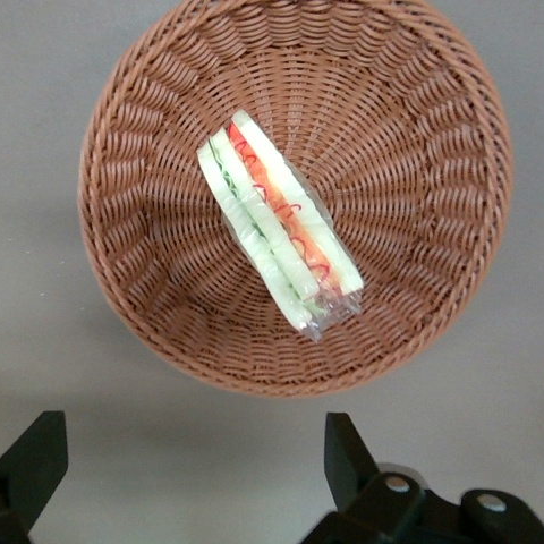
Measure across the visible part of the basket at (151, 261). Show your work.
True size ≈ 28.8 cm
Opposite edges: (78, 198), (509, 198)
Size in the image = 509 − 78 = 431 px
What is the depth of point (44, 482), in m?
0.131
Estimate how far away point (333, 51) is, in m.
0.302
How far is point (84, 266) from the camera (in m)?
0.371
